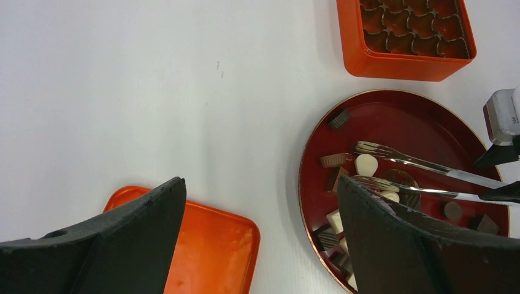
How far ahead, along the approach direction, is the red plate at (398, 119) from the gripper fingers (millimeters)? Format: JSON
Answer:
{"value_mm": 207}
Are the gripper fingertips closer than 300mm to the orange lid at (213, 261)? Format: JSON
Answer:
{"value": true}
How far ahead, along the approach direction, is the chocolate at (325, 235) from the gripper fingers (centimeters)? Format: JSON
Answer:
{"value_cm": 4.3}
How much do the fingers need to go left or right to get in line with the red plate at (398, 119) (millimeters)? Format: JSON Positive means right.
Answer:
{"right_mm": 208}
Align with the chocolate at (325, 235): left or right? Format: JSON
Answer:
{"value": "right"}
